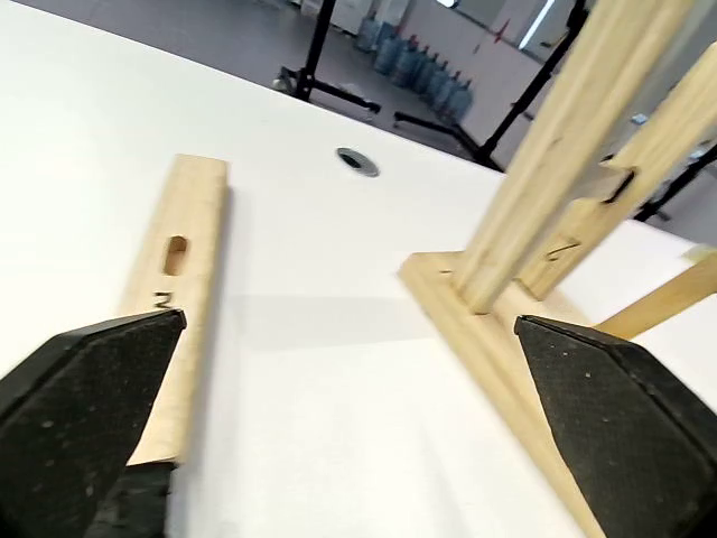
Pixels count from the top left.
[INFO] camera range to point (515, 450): 218 millimeters.
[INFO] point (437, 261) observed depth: 284 millimeters.
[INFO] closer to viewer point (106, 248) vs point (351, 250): Point (106, 248).
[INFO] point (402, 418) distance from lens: 197 millimeters.
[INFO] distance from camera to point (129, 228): 207 millimeters.
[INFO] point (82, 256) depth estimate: 181 millimeters.
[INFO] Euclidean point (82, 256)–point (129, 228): 33 millimeters.
